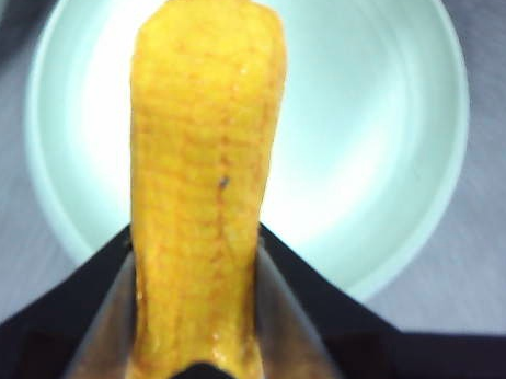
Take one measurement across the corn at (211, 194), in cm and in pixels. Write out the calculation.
Real span ≈ 2.9 cm
Opposite edges: (131, 194), (262, 195)
Apparent span = √((262 − 131)² + (195 − 194)²) = 131 px
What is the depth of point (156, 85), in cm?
9.9
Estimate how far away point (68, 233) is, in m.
0.239
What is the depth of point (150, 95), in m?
0.100
